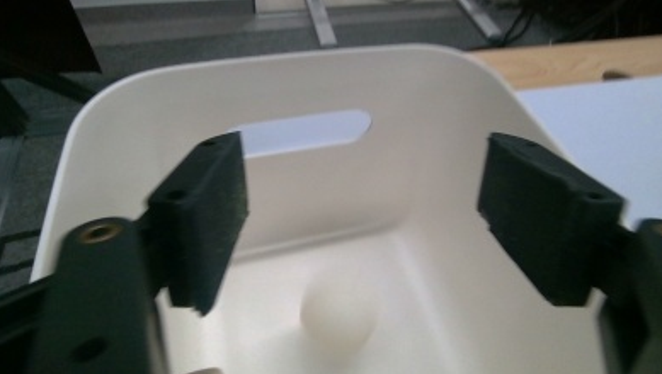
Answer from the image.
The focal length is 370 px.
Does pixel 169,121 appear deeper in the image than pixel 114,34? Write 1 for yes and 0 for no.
0
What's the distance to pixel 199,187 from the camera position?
roughly 3.1in
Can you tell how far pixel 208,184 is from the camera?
roughly 3.3in
